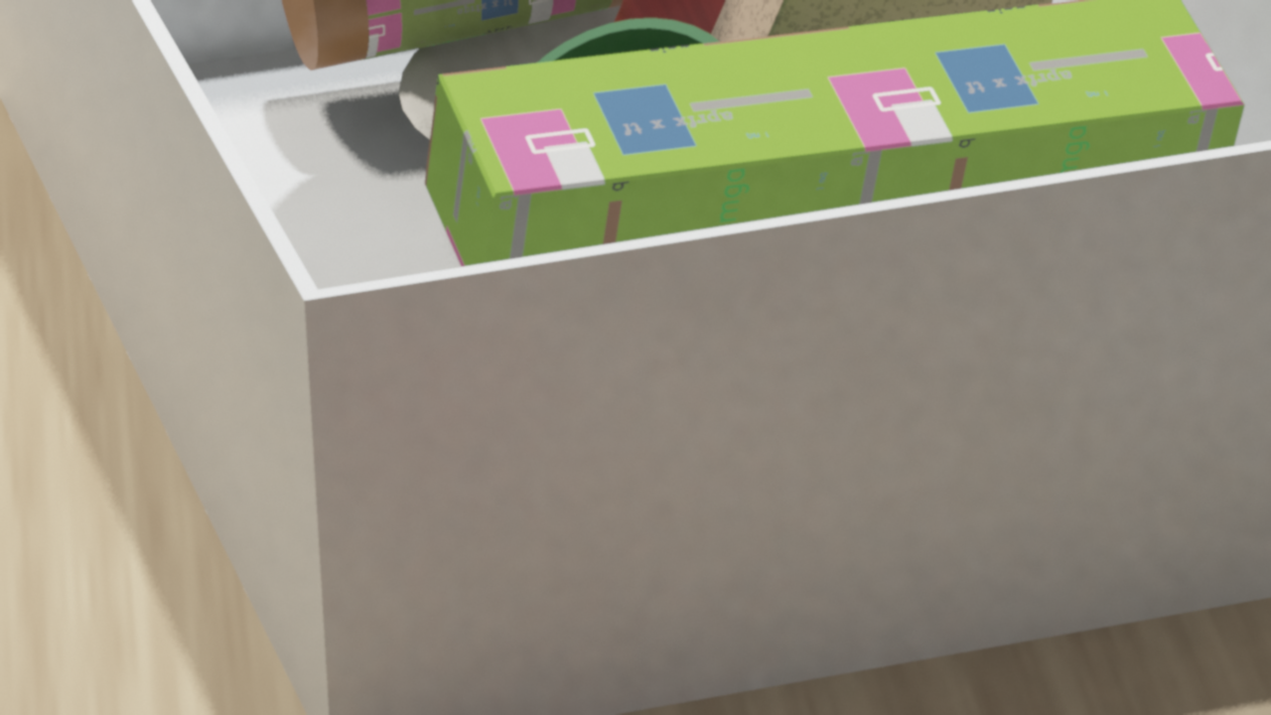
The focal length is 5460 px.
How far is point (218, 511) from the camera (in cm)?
135.4
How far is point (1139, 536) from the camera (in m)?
1.300
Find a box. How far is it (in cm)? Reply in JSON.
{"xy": [814, 122], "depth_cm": 128.3}
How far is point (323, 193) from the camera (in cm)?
153.0
